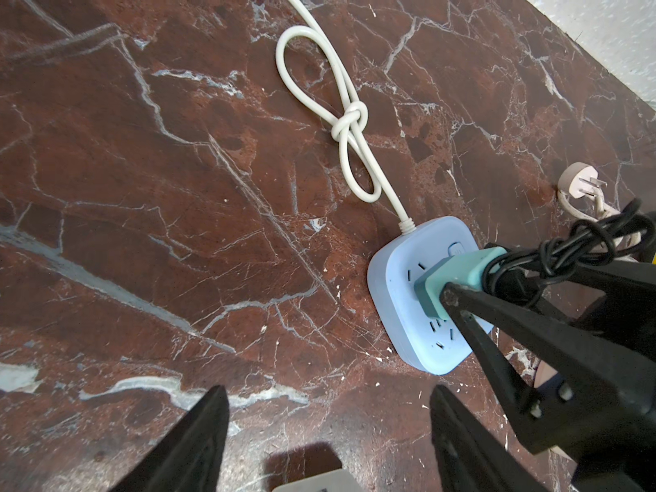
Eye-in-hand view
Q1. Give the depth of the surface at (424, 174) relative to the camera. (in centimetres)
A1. It's roughly 25.8 centimetres from the lens.

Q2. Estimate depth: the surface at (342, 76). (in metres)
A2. Around 0.225 metres.

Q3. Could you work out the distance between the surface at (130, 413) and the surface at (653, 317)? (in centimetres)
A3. Roughly 26.2 centimetres.

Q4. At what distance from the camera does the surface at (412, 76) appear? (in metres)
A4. About 0.267 metres from the camera.

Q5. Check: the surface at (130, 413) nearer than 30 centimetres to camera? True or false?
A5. true

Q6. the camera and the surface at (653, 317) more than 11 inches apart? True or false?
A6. false

